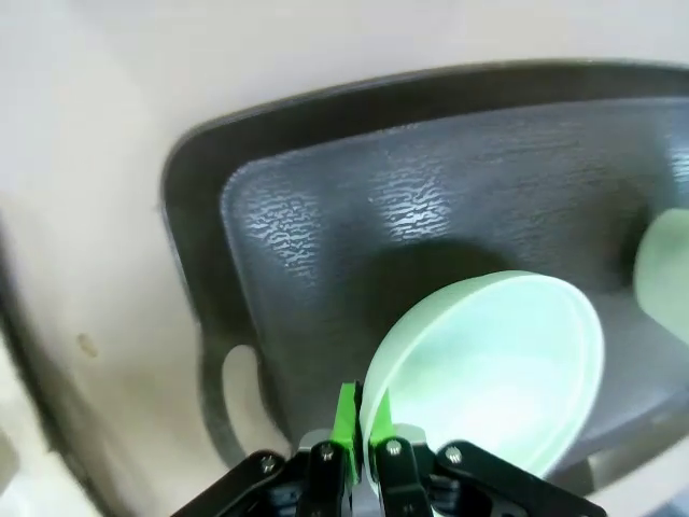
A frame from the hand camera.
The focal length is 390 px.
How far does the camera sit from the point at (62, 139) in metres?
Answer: 0.149 meters.
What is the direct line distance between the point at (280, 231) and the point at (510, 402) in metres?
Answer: Looks like 0.136 meters.
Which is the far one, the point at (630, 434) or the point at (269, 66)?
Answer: Farther: the point at (630, 434)
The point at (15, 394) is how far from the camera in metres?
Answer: Depth: 0.175 meters.
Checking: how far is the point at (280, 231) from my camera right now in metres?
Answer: Approximately 0.176 meters.
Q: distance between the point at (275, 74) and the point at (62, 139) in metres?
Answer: Around 0.108 meters, point to point.
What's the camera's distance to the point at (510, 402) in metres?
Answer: That's 0.168 meters.
